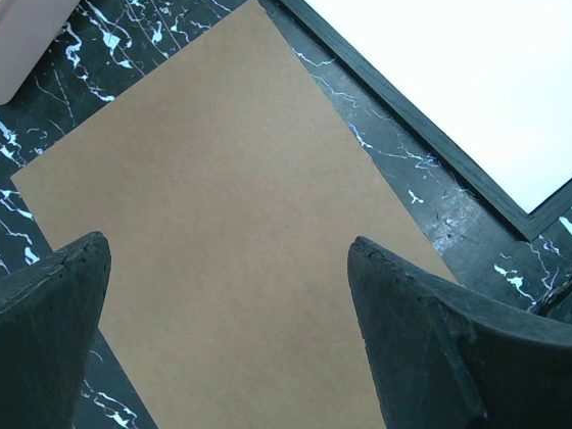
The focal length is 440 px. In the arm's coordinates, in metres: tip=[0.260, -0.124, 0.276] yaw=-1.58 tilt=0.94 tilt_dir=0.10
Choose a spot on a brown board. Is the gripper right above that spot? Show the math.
Brown board: at (216, 171)
Where the gripper would land: (274, 221)
Error right in the image ≈ -0.054 m
Error up in the image ≈ 0.048 m
Image right, in the arm's axes = (cos(yaw), sin(yaw)) = (cos(-1.58), sin(-1.58)) = (-0.009, -1.000)
Image up, in the arm's axes = (-sin(yaw), cos(yaw)) = (1.000, -0.009)
Move = error right × image right + error up × image up = -0.054 × (-0.009, -1.000) + 0.048 × (1.000, -0.009) = (0.048, 0.054) m
Goal = tip + move = (0.260, -0.124) + (0.048, 0.054) = (0.308, -0.070) m
Distance to move = √(0.048² + 0.054²) = 0.072 m
Lined up (within 0.02 m)? 0.072 ≥ 0.02, so no
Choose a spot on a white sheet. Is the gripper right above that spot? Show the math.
White sheet: at (514, 31)
Where the gripper would land: (274, 221)
Error right in the image ≈ 0.204 m
Error up in the image ≈ 0.161 m
Image right, in the arm's axes = (cos(yaw), sin(yaw)) = (cos(-1.58), sin(-1.58)) = (-0.009, -1.000)
Image up, in the arm's axes = (-sin(yaw), cos(yaw)) = (1.000, -0.009)
Move = error right × image right + error up × image up = 0.204 × (-0.009, -1.000) + 0.161 × (1.000, -0.009) = (0.159, -0.205) m
Goal = tip + move = (0.260, -0.124) + (0.159, -0.205) = (0.419, -0.329) m
Distance to move = √(0.159² + (-0.205)²) = 0.259 m
Lined up (within 0.02 m)? 0.259 ≥ 0.02, so no
